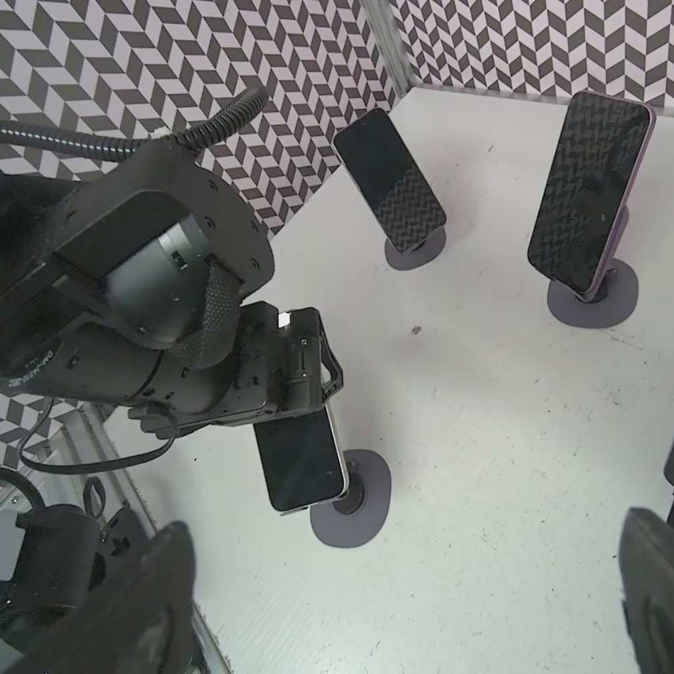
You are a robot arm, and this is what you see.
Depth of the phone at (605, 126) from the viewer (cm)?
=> 34.4
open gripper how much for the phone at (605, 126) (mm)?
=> 65
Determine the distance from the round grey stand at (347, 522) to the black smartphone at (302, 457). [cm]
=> 8.9
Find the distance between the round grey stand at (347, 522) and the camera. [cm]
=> 41.4
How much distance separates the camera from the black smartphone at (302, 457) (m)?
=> 0.369
